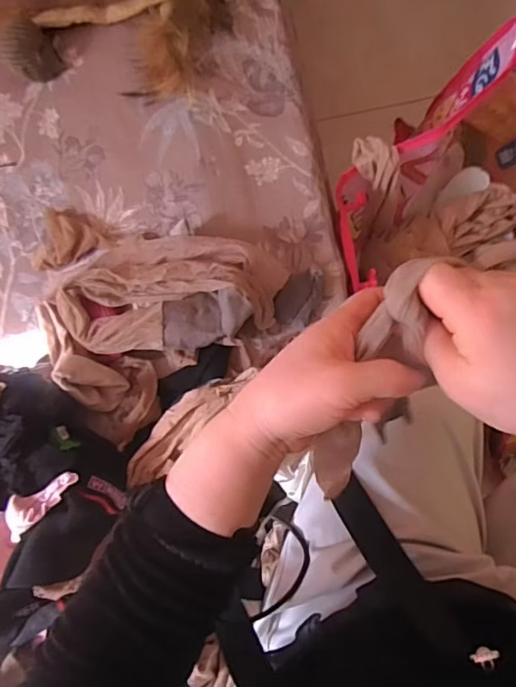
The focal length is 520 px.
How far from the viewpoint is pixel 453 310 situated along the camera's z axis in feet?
0.866

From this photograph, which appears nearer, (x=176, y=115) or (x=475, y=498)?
(x=475, y=498)

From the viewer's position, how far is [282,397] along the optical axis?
281 mm

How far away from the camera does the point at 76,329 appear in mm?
537

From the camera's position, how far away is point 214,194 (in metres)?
0.627

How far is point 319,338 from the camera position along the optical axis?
0.977ft

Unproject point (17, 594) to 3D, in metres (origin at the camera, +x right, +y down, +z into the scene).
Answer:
(-0.213, 0.225, 0.445)

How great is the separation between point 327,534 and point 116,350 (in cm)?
28.3

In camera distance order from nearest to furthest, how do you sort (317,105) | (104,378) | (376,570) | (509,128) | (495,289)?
(495,289), (376,570), (104,378), (509,128), (317,105)

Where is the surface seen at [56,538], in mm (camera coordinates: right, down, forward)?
(-179, 176, 450)

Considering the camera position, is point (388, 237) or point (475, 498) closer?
point (475, 498)

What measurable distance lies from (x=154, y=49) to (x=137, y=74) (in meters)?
0.036

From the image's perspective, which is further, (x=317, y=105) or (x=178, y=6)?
(x=317, y=105)

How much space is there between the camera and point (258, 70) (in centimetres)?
67.3

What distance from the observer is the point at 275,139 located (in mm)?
655

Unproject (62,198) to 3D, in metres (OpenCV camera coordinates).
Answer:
(-0.227, -0.165, 0.634)

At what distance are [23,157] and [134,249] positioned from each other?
20.8 cm

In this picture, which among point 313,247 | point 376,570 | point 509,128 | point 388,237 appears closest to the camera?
point 376,570

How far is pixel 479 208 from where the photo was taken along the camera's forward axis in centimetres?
80.8

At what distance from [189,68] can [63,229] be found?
24.2cm

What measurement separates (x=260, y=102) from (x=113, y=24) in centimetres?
19.8

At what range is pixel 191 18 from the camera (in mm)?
658

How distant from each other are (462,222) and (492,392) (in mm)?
606
